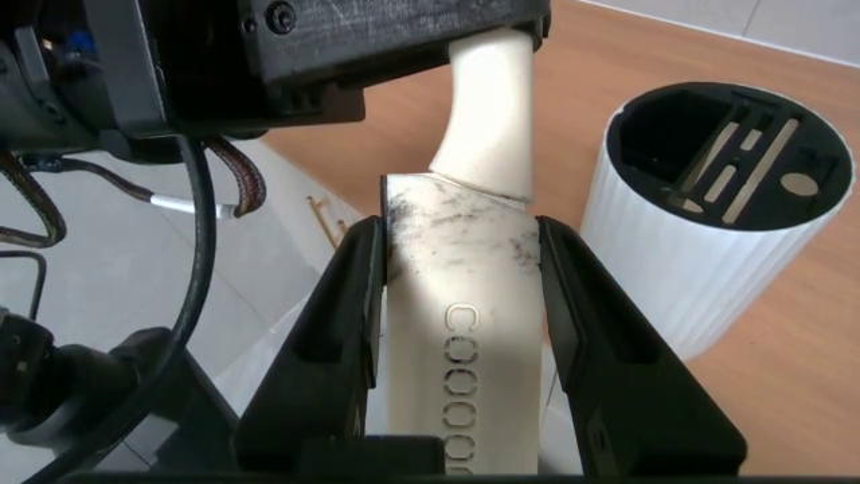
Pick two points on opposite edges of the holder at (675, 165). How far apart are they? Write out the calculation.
Real span ≈ 15.9 cm
Opposite edges: (617, 110), (784, 268)
Span in pixels = √((784 - 617)² + (268 - 110)²) = 230 px
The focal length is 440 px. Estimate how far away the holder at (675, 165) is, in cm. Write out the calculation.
Depth = focal length × real span / span in pixels = 440 × 15.9 / 230 = 30.4 cm
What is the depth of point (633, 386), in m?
0.08
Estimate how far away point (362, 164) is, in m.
0.66
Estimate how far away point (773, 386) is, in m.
0.39
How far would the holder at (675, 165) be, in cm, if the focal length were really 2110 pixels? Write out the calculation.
Depth = focal length × real span / span in pixels = 2110 × 15.9 / 230 = 145.9 cm
